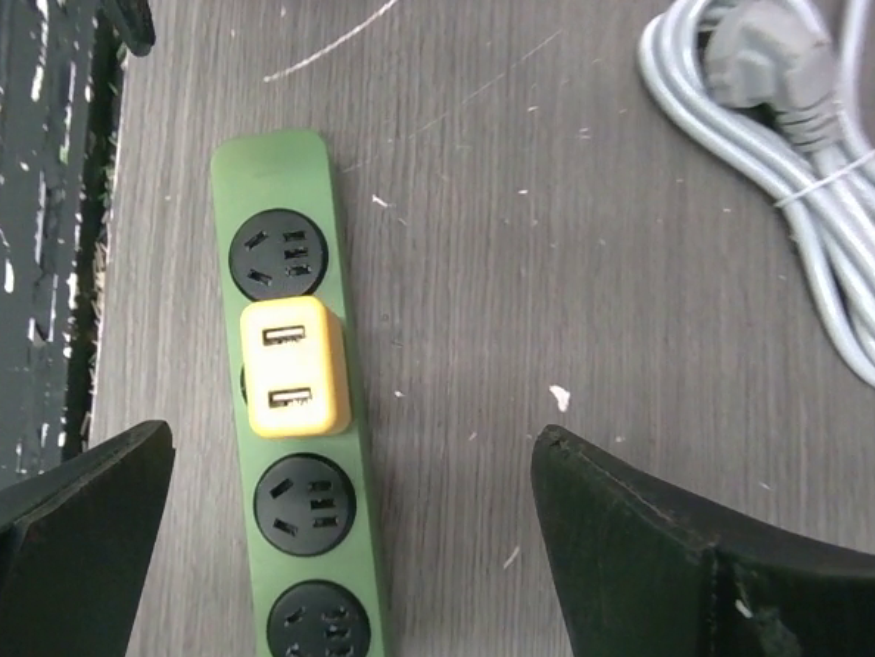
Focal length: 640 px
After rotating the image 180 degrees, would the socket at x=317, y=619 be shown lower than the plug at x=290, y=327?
no
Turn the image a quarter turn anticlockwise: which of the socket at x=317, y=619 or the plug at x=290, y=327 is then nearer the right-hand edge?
the socket
